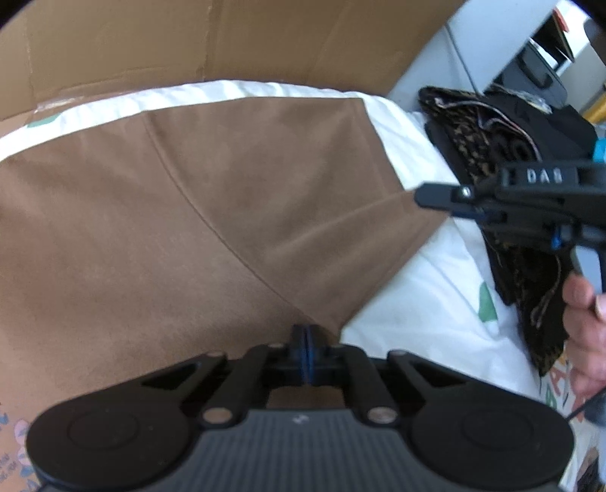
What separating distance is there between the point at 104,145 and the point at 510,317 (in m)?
0.41

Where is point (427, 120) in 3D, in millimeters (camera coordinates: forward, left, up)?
(293, -163, 187)

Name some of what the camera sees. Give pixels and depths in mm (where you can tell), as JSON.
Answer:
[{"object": "brown garment", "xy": [171, 212], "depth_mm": 163}, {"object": "cardboard sheet", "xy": [159, 42]}, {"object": "white bedsheet", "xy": [428, 303], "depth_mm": 203}]

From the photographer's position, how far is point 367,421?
0.06 metres

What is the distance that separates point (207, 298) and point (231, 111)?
173mm

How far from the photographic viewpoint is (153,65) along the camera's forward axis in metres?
0.22

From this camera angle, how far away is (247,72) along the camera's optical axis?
0.834ft

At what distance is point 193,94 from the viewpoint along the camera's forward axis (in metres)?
0.22

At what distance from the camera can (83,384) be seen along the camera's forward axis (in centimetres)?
10.5

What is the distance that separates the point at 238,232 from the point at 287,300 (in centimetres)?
5.2

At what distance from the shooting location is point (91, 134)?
16.5cm

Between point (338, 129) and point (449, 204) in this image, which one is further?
point (338, 129)

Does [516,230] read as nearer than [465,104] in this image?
Yes

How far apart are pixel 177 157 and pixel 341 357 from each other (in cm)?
17.7

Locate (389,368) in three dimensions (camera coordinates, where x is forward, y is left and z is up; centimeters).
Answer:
(9.0, -3.2, -3.6)

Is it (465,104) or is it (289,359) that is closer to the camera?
(289,359)

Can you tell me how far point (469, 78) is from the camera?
28.8cm

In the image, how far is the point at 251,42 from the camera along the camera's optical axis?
22.7 centimetres
